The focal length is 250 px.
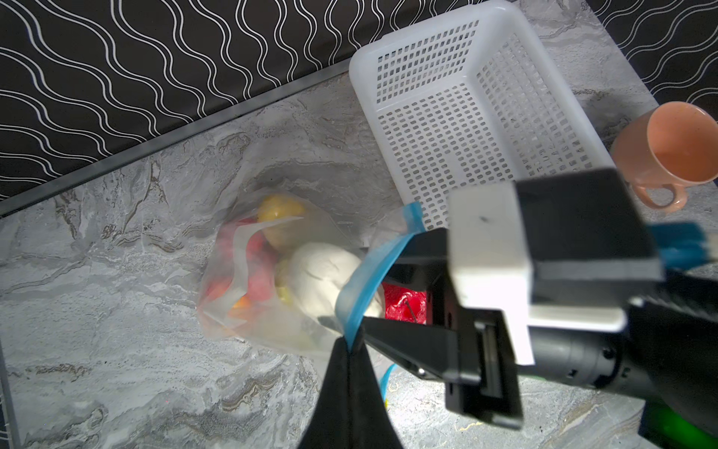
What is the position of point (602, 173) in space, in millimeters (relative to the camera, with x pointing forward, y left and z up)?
(75, -75, 10)

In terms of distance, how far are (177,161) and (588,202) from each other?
0.488 metres

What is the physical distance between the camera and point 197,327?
1.180 feet

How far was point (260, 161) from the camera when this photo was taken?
16.11 inches

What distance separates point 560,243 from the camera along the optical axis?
2.60 inches

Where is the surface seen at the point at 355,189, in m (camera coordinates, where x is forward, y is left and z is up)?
(0.407, -0.004, 0.031)

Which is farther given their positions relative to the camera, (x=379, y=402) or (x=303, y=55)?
(x=303, y=55)

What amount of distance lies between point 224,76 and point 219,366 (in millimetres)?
405

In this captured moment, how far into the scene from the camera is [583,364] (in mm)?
130

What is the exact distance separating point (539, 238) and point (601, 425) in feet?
1.638

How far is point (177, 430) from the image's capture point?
0.336 meters

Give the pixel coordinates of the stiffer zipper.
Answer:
(369, 280)

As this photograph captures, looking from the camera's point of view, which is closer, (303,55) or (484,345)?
(484,345)

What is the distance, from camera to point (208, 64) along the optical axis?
0.369 metres

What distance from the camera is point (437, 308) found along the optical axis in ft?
0.572

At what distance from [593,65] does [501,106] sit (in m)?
0.234

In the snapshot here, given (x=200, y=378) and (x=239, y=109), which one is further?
(x=239, y=109)

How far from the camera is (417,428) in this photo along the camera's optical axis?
347 millimetres
